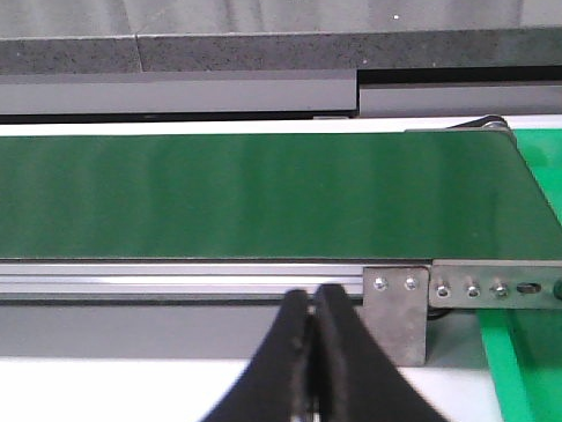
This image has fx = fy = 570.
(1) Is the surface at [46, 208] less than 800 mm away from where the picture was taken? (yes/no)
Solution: yes
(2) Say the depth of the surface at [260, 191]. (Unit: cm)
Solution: Looks like 35.4 cm.
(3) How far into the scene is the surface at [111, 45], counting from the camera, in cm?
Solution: 56.8 cm, roughly.
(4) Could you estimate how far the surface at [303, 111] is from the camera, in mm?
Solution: Looks like 610 mm.
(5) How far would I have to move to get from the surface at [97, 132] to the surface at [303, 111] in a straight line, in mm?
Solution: Around 218 mm, point to point.
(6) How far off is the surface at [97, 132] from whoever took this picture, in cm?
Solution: 60.7 cm.
